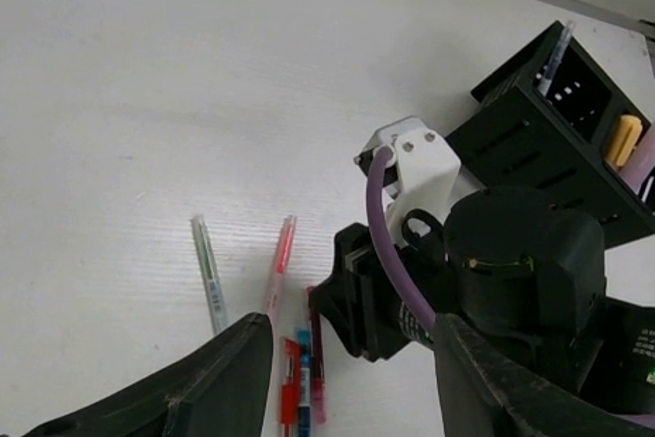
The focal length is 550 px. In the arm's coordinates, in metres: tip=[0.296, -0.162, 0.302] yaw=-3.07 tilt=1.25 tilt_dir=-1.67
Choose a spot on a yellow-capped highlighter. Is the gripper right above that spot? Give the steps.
Yellow-capped highlighter: pixel (627, 134)
Going straight down, the gripper lands at: (182, 397)
Gap right in the image ≈ 0.349 m
Gap up in the image ≈ 0.237 m
Image right, in the arm's axes = (cos(yaw), sin(yaw)) = (cos(-3.07), sin(-3.07)) = (-0.997, -0.072)
Image up, in the arm's axes = (-sin(yaw), cos(yaw)) = (0.072, -0.997)
Move = gap right × image right + gap up × image up = 0.349 × (-0.997, -0.072) + 0.237 × (0.072, -0.997) = (-0.331, -0.261) m
Target = tip + move = (0.296, -0.162) + (-0.331, -0.261) = (-0.035, -0.423) m
Distance to move = √((-0.331)² + (-0.261)²) = 0.422 m
Lined up (within 0.02 m)? 0.422 ≥ 0.02, so no
